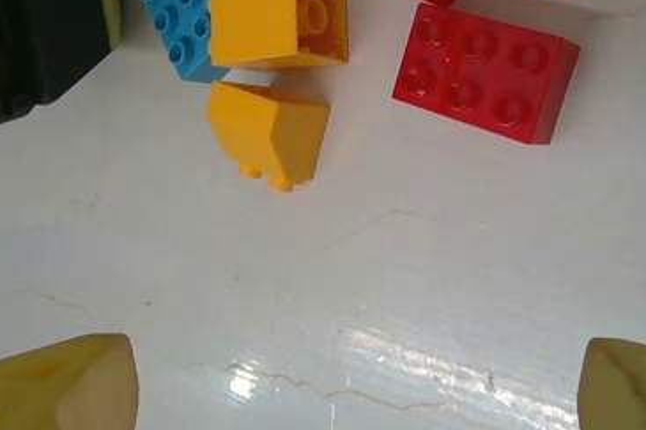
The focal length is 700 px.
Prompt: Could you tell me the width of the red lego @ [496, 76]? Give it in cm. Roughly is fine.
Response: Just about 3 cm.

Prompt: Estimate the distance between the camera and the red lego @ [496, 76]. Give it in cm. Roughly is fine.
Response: The red lego @ [496, 76] sits about 20 cm away.

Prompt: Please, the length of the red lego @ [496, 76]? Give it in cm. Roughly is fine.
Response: 5 cm, roughly.

